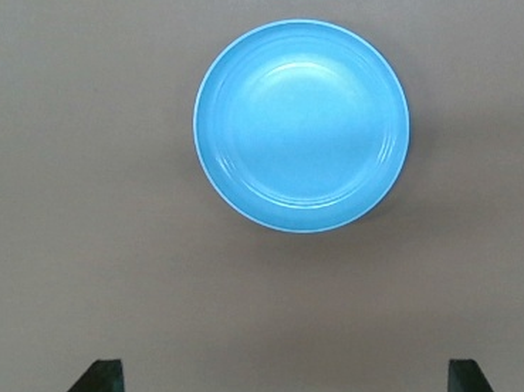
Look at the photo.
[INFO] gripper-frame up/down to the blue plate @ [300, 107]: 0.08 m up
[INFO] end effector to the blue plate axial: 0.36 m
